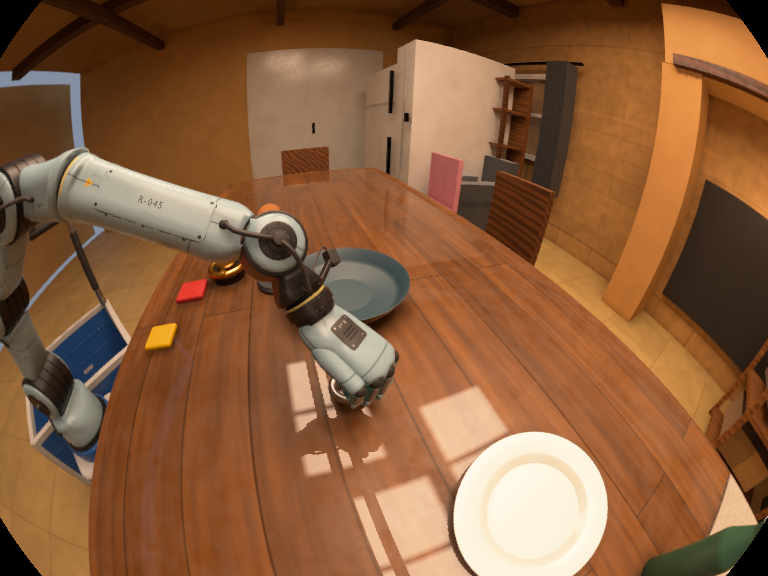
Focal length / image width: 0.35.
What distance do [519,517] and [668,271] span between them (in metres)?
2.92

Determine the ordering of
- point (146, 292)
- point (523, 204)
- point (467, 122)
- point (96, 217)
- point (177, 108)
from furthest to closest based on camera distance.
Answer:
point (177, 108) > point (467, 122) > point (146, 292) > point (523, 204) > point (96, 217)

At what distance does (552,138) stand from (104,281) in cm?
546.1

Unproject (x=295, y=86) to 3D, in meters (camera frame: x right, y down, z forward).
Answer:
(-1.470, -3.346, 3.436)

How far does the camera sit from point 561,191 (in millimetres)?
2698

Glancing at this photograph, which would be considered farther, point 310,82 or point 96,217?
point 310,82

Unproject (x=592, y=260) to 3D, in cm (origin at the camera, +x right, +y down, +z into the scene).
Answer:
(243.2, -32.1, 247.9)

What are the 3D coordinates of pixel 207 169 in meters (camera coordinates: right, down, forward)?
(-3.078, -2.067, 3.685)

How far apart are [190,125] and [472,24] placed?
16.873ft

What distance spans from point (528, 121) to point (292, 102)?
11.894ft

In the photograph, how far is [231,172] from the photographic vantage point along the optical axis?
389.9 centimetres

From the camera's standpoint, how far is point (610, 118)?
172.5 centimetres

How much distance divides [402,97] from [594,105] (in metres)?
2.22

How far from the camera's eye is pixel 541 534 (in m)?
0.21

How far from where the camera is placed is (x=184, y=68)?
97.68 inches

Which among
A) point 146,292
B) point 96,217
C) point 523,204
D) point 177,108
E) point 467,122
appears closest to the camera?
point 96,217

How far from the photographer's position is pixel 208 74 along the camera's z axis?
274.6 centimetres

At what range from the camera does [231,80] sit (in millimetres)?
2982

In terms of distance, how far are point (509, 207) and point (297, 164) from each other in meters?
1.83

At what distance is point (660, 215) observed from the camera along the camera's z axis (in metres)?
1.27

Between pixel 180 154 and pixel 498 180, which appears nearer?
pixel 498 180

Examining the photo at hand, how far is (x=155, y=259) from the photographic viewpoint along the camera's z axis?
2.36 m

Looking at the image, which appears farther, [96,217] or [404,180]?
[404,180]
